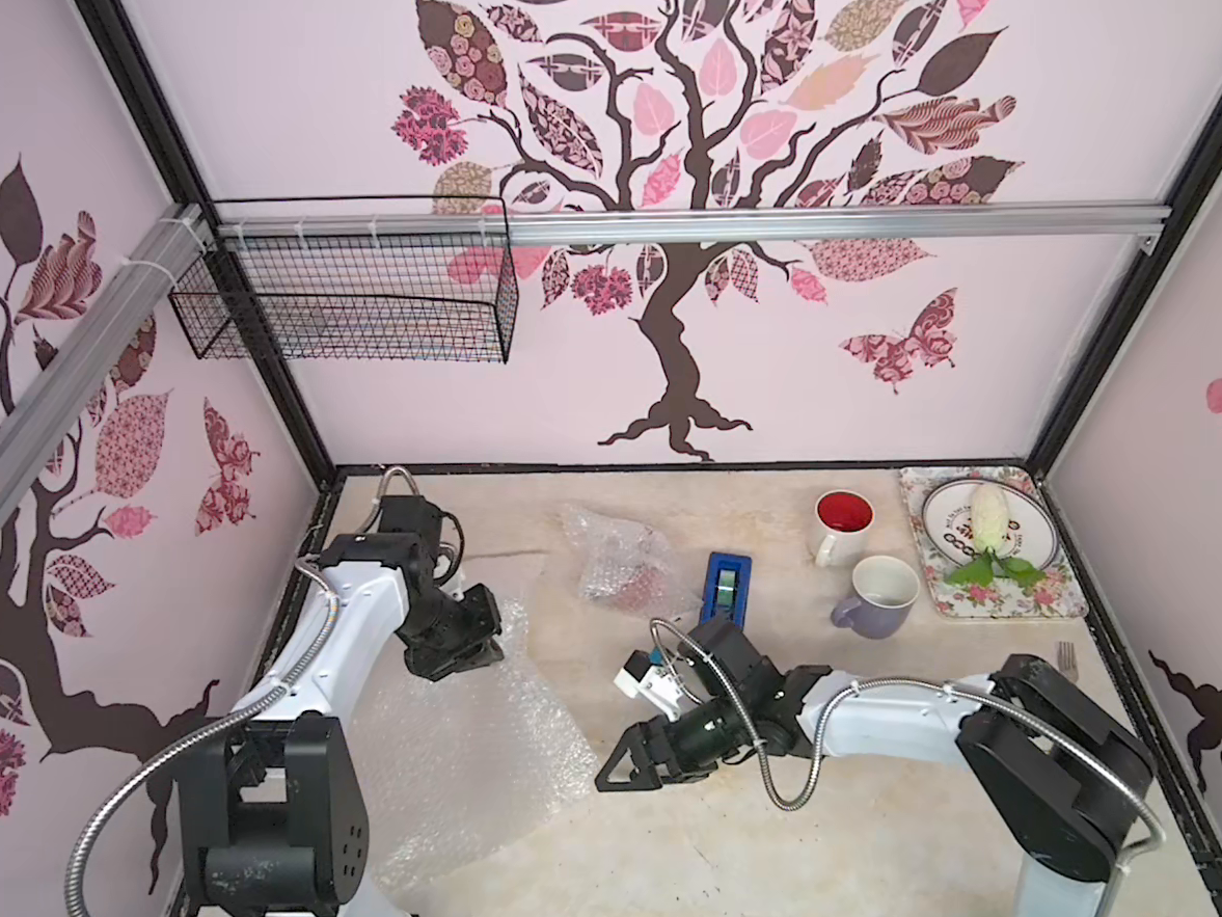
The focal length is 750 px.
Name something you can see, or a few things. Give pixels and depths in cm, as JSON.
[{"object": "lavender mug", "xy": [885, 588], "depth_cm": 102.4}, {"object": "black wire basket", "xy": [436, 280], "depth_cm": 96.6}, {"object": "white mug red interior", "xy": [842, 519], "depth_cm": 108.3}, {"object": "white decorated plate", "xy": [1033, 533], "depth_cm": 112.9}, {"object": "white green toy vegetable", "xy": [989, 508], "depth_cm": 112.7}, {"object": "floral placemat", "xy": [950, 599], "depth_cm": 106.3}]
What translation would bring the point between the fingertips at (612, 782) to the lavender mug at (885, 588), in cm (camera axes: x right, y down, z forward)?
36.0, -19.9, 20.0
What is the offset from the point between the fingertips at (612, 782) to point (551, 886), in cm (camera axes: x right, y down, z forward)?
-6.6, 11.5, 0.3
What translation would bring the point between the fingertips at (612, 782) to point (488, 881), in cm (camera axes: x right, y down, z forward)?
-13.7, 11.1, 0.8
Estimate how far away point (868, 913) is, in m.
0.809
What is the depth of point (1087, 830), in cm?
47.4
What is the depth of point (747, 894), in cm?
82.1
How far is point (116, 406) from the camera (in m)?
0.796
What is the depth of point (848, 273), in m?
1.039
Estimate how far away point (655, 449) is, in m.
1.244
